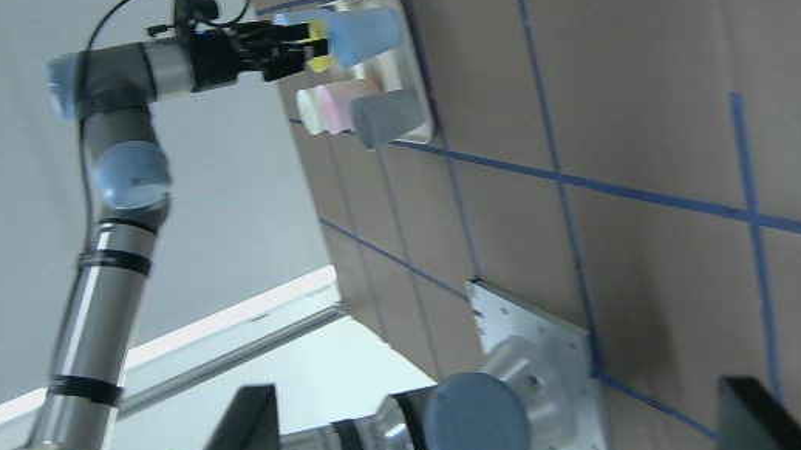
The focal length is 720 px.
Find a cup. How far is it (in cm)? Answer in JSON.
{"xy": [384, 116], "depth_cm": 95.9}
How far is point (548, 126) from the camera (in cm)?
75.7
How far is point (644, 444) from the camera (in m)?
0.79
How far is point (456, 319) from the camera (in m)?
1.12
